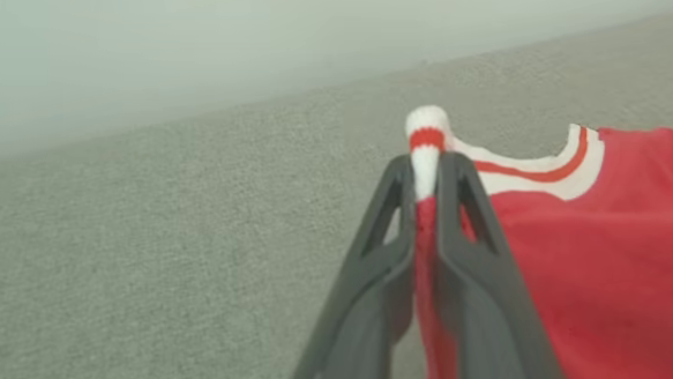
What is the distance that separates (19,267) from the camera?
10.01 inches

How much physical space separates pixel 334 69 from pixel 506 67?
177 millimetres

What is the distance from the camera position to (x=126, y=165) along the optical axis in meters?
0.304

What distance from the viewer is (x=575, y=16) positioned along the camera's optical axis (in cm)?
51.2

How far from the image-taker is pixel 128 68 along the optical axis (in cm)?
44.8

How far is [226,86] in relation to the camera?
0.476 m

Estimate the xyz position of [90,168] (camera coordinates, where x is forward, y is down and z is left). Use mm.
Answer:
(307, -11, 127)

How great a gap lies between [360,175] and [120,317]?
0.120 m

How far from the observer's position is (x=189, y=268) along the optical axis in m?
0.244

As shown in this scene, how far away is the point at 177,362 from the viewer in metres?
0.211

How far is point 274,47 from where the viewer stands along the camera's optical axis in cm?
46.5

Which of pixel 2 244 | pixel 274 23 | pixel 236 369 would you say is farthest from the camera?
pixel 274 23

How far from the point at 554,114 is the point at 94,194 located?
24.8cm

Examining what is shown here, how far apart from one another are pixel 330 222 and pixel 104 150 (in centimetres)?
14.5

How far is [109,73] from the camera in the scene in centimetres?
44.7

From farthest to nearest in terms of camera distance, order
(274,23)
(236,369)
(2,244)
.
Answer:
(274,23) → (2,244) → (236,369)

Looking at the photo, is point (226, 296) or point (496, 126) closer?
point (226, 296)

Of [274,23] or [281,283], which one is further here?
[274,23]

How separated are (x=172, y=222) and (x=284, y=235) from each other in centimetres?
5.3

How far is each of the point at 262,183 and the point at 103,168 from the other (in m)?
0.088

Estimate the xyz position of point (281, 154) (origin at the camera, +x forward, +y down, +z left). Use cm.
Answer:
(29.8, -1.9, 2.8)

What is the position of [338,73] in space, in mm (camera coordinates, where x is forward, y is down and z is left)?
(492, -103, -2)
